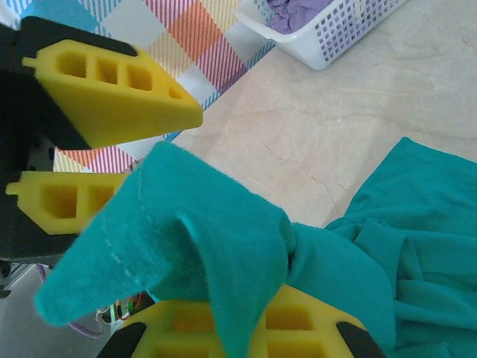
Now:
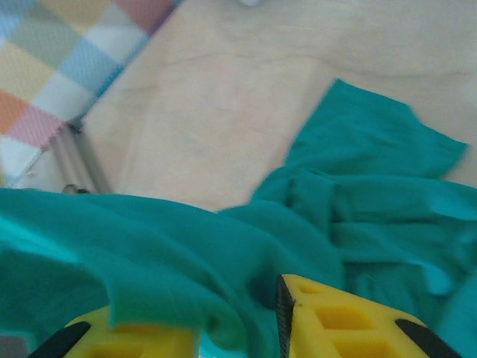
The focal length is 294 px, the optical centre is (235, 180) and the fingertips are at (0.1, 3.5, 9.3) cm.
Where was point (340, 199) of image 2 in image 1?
[409, 255]
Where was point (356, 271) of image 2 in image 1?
[430, 335]
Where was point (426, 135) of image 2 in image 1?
out of view
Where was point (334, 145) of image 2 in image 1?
[400, 200]
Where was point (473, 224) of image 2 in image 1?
out of view
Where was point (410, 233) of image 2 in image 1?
out of view
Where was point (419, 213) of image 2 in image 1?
out of view
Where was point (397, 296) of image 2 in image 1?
out of view
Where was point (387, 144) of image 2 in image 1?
[463, 205]
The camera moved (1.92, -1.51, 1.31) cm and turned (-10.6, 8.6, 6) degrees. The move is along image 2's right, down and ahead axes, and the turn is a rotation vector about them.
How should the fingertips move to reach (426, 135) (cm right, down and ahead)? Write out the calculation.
In image 1: out of view, so can't triangulate
Depth ~ 27.2 cm
Right of the camera ~ 18.0 cm
Down from the camera ~ -4.2 cm
From the fingertips = (right, down, depth) - fingertips = (18.0, -4.2, 27.2) - (0.1, 3.5, 9.3) = (17.9, -7.7, 17.9) cm
Between the fingers? no
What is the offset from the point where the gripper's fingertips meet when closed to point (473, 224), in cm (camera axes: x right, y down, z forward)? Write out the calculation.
In image 1: out of view, so can't triangulate
Depth ~ 22.8 cm
Right of the camera ~ 18.8 cm
Down from the camera ~ 3.5 cm
From the fingertips = (right, down, depth) - fingertips = (18.8, 3.5, 22.8) - (0.1, 3.5, 9.3) = (18.7, 0.0, 13.5) cm
Between the fingers? no
